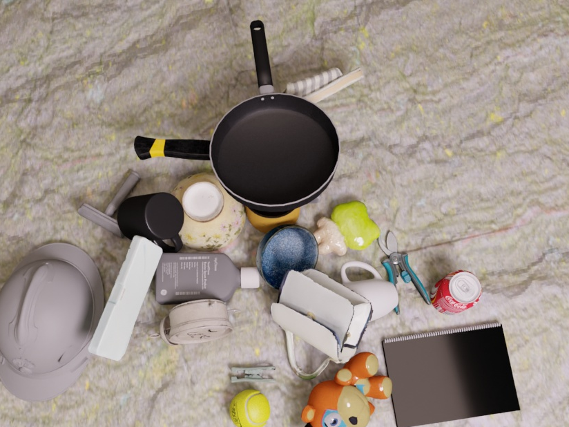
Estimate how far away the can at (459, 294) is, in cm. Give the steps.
Opposite edges: (432, 294), (481, 294)
Actual size parallel to the image plane ~ 8.3 cm
Apparent size = 481 - 432 = 49 px
Focal length ~ 630 px
Depth = focal length * actual size / apparent size = 630 * 8.3 / 49 = 106.7 cm
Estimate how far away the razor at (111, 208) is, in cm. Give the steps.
Opposite edges: (134, 171), (114, 234)
Actual size parallel to the image plane ~ 11.8 cm
Apparent size = sqrt((134 - 114)**2 + (234 - 171)**2) = 66 px
Depth = focal length * actual size / apparent size = 630 * 11.8 / 66 = 112.6 cm
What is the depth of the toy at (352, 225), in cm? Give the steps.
Opposite edges: (338, 203), (365, 248)
Actual size parallel to the image plane ~ 9.1 cm
Apparent size = sqrt((365 - 338)**2 + (248 - 203)**2) = 52 px
Depth = focal length * actual size / apparent size = 630 * 9.1 / 52 = 110.2 cm
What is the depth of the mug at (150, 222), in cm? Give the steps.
Opposite edges: (116, 219), (184, 219)
Actual size parallel to the image plane ~ 11.5 cm
Apparent size = 184 - 116 = 68 px
Depth = focal length * actual size / apparent size = 630 * 11.5 / 68 = 106.5 cm
